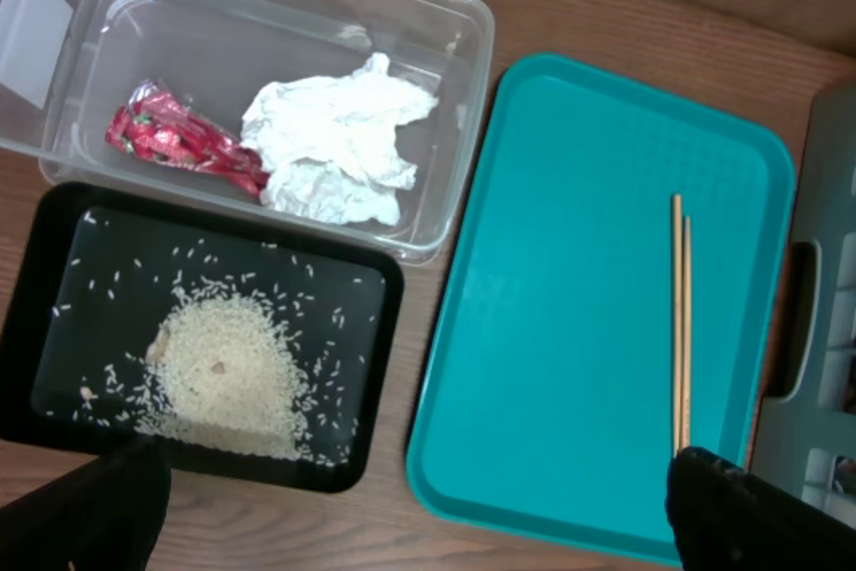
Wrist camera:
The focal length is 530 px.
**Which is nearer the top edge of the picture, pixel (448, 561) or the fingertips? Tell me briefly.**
The fingertips are nearer the top of the picture than pixel (448, 561).

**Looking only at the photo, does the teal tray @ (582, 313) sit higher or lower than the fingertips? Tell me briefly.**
The teal tray @ (582, 313) is higher in the photo.

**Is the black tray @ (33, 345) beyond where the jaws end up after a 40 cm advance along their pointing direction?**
No

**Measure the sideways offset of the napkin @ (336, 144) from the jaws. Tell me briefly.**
Probably 6.6 cm left.

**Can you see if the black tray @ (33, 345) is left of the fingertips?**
Yes

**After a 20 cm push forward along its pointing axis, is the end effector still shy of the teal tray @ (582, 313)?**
Yes

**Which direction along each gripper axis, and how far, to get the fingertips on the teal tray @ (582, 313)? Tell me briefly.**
Shift 14.6 cm right, 16.1 cm down and 34.1 cm forward.

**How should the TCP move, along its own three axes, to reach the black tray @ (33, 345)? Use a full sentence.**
It's 29.2 cm left, 14.2 cm down and 25.8 cm forward in the gripper's frame.

